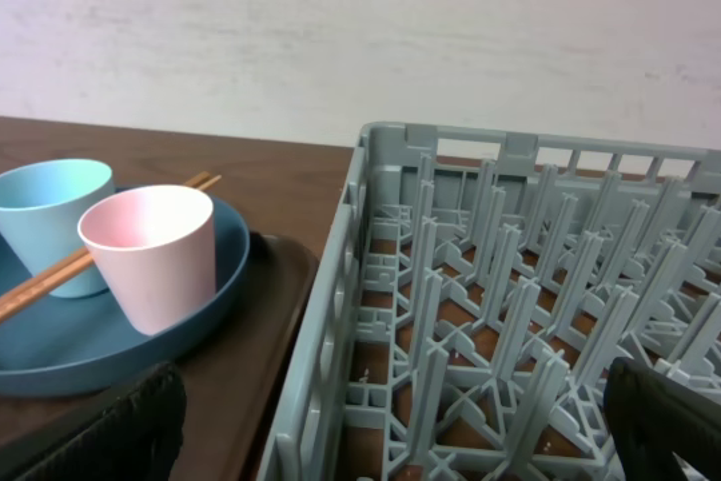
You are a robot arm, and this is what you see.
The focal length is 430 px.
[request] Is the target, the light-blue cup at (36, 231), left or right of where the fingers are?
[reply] Left
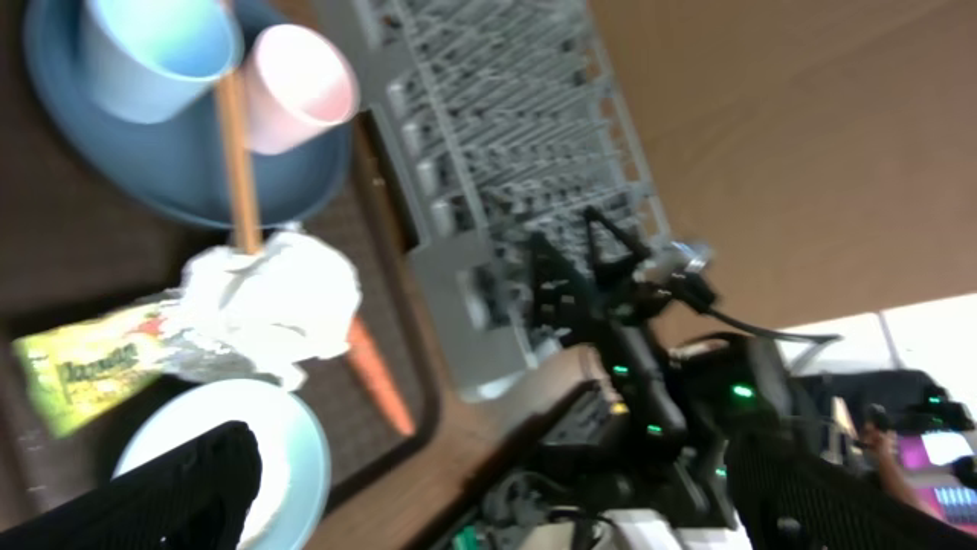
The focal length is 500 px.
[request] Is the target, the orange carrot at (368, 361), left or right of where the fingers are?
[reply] Left
